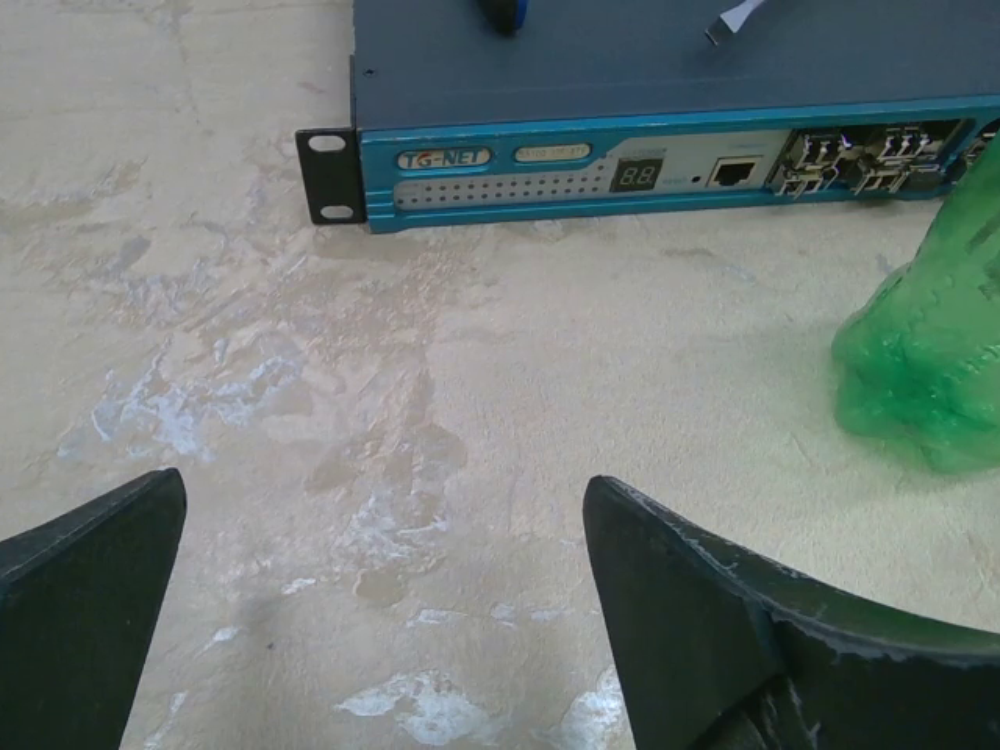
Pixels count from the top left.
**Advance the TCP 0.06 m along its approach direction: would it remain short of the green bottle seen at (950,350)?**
no

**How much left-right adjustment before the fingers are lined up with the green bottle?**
right by 0.138 m

